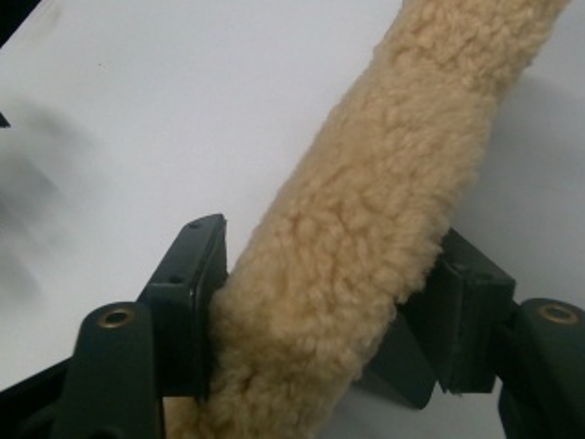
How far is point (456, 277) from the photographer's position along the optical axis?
7.6 cm

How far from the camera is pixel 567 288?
16.1cm

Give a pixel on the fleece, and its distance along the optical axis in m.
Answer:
[359,227], 0.081 m

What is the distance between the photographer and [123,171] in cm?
27.0

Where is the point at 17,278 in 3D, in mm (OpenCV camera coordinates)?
(-193, 42, 270)

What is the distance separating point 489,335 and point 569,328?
1.3cm

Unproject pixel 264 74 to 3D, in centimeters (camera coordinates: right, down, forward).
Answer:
(-1.8, -9.3, 25.3)

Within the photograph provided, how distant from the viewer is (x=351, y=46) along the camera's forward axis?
0.779ft

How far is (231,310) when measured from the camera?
0.080 m

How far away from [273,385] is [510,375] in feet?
0.139

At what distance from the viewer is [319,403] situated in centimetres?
7.6

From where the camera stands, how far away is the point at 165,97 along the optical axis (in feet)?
0.916

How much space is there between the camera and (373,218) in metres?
0.081

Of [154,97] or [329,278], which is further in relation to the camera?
[154,97]

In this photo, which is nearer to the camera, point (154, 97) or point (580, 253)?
point (580, 253)

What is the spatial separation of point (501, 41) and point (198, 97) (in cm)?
21.3

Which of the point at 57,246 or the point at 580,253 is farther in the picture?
the point at 57,246

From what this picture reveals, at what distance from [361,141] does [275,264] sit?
0.033m
